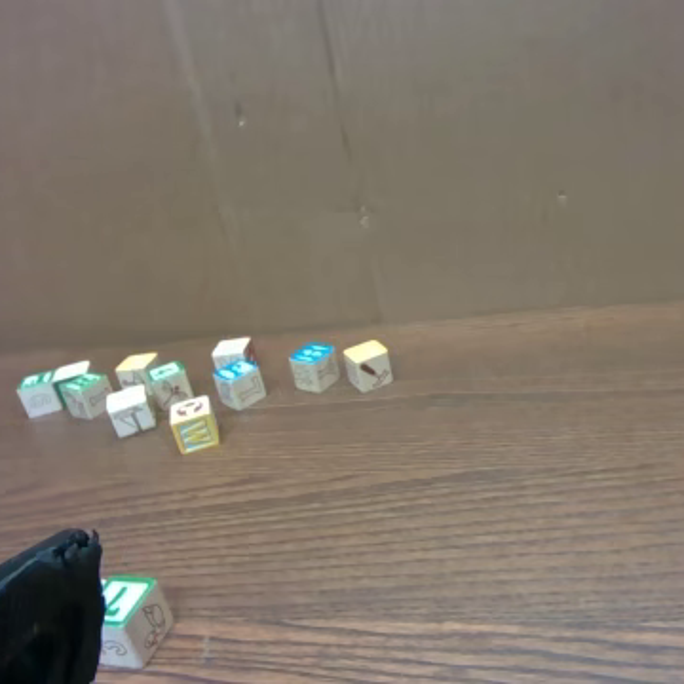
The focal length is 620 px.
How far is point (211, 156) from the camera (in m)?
0.614
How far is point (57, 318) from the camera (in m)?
0.741
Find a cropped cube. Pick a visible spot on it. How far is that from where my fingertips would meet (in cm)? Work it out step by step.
Where the fingertips would meet: pixel (424, 566), depth ≈ 9.5 cm
Cropped cube: pixel (314, 363), depth ≈ 53.0 cm
Ahead = object depth - fingertip depth = 53.0 - 9.5 = 43.5 cm
Right of the fingertips ≈ -9.5 cm
Down from the fingertips ≈ -1.4 cm
Distance = sqrt(ahead^2 + right^2 + down^2) = sqrt(43.5^2 + (-9.5)^2 + (-1.4)^2) = 44.5 cm
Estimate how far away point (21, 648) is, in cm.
7.8
